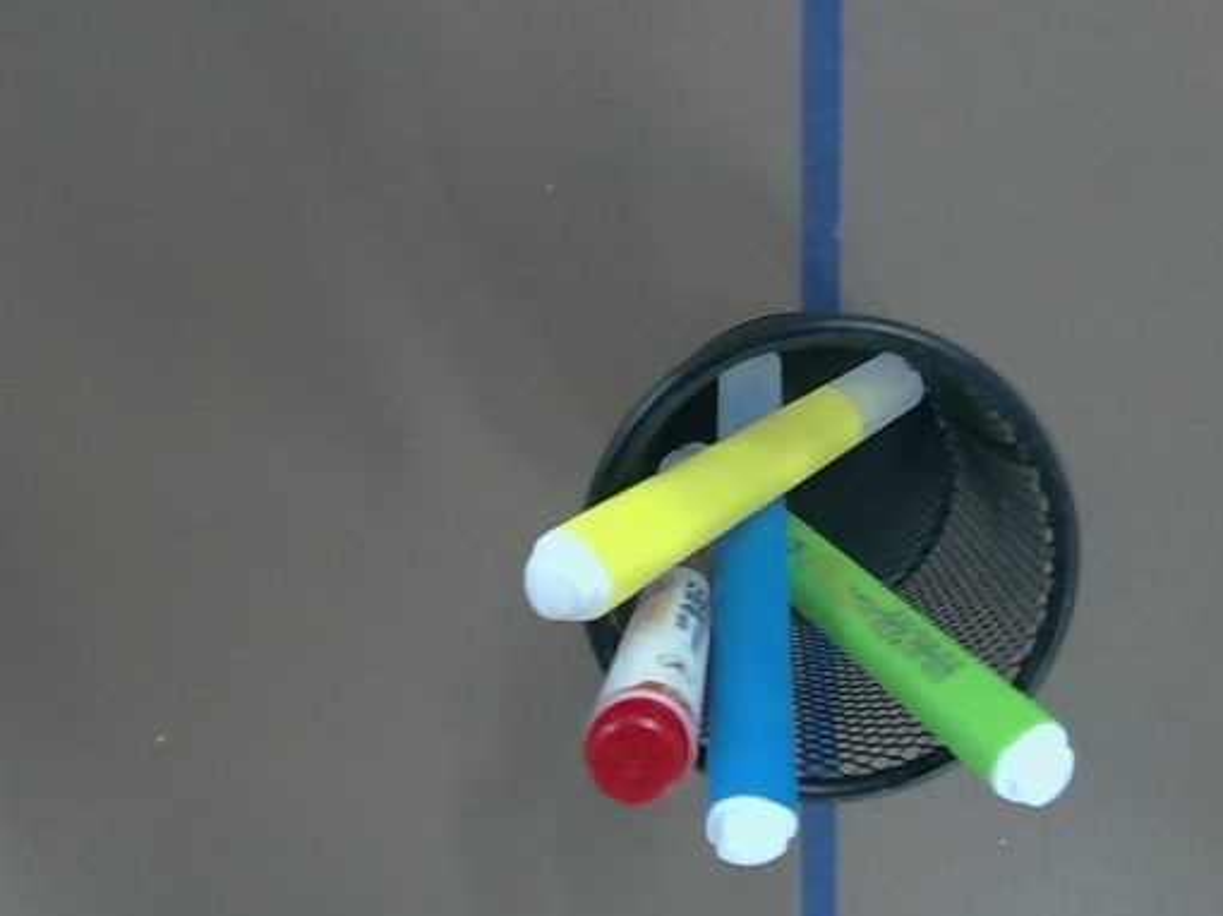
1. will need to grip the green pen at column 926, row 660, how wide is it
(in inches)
I'd estimate 0.6in.
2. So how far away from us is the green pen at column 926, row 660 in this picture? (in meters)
Approximately 0.202m.
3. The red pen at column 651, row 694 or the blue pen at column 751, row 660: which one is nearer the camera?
I'd say the red pen.
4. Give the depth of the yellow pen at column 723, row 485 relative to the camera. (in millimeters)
Around 204mm.
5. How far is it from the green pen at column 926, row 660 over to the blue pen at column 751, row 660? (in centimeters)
About 3.2cm.
